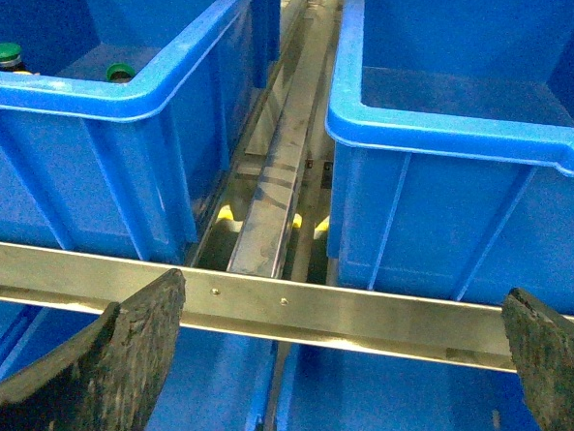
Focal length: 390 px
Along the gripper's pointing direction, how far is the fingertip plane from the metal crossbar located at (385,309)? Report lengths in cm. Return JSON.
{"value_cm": 12.1}

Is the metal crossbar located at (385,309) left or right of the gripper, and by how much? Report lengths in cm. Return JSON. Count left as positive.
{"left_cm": -4.6}

